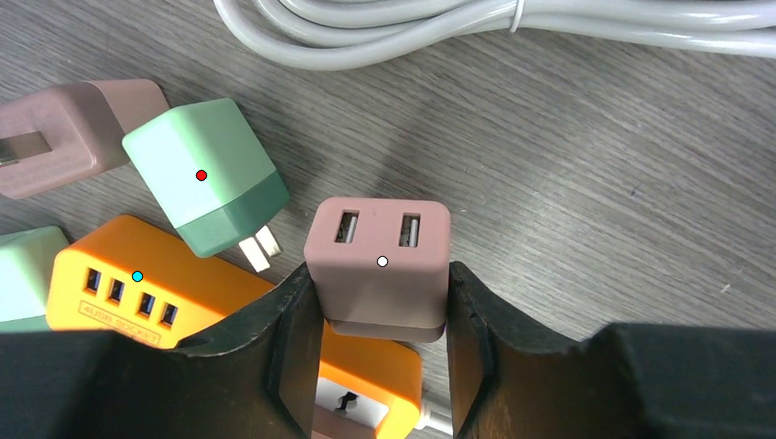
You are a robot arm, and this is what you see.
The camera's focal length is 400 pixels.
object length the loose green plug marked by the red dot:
6 cm
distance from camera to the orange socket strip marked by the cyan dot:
15 cm
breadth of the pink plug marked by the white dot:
4 cm
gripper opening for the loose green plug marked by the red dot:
4 cm
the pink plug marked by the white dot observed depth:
10 cm
